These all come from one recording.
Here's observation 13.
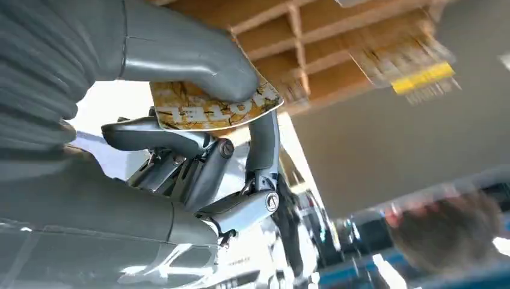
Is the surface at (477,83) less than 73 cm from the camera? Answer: Yes.
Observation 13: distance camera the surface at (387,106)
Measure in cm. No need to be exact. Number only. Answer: 34
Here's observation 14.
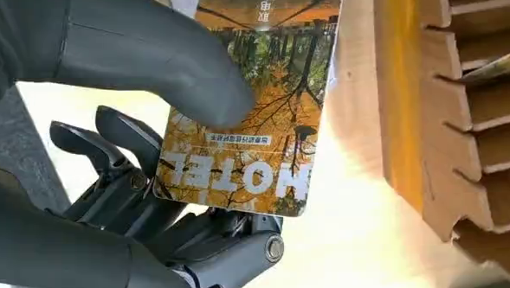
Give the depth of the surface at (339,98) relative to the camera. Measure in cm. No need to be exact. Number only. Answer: 28
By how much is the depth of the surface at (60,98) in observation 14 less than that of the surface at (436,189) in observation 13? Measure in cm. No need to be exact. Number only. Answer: 4
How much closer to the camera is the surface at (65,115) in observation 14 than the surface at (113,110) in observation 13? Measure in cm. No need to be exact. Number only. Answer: 13
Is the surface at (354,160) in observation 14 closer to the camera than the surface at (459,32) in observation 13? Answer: Yes.
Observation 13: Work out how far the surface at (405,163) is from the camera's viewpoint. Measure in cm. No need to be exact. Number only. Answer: 30
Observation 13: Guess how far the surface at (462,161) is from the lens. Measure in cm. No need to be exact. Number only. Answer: 29
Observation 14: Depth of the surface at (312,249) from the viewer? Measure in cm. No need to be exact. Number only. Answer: 32
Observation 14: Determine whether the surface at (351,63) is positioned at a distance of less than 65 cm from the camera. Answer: Yes.
